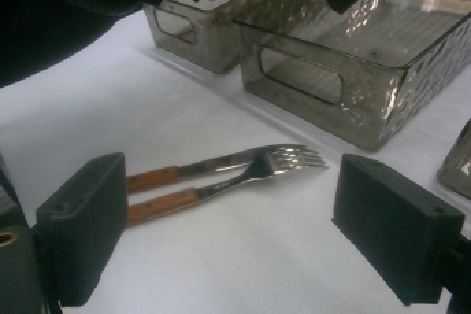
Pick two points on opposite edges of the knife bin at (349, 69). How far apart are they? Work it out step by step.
Physical span ≈ 19.2 cm
Opposite edges: (241, 67), (462, 67)
Span in the image = 462 - 241 = 221 px
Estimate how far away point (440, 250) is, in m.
0.066
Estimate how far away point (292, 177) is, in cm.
23.1
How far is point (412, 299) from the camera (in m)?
0.071
